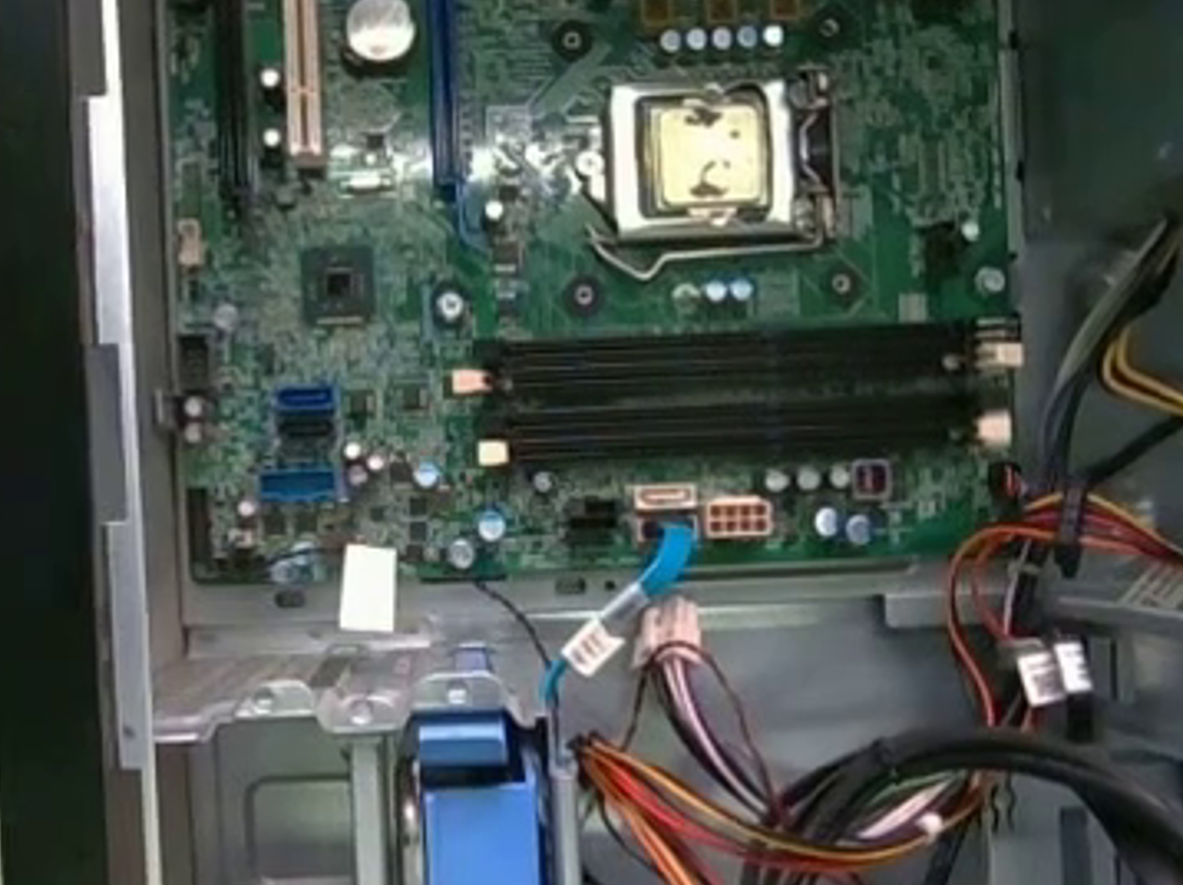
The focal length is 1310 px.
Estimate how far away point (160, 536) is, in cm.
35.8
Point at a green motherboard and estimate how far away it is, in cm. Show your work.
Location: (593, 170)
Opposite edges: (170, 173), (999, 146)
Size in the image = √((999 - 170)² + (173 - 146)²) = 829 px
Real size ≈ 24.5 cm
Distance = focal length · real size / size in the image = 1310 · 24.5 / 829 = 38.7 cm
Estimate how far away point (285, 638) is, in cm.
39.2
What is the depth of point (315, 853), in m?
0.401
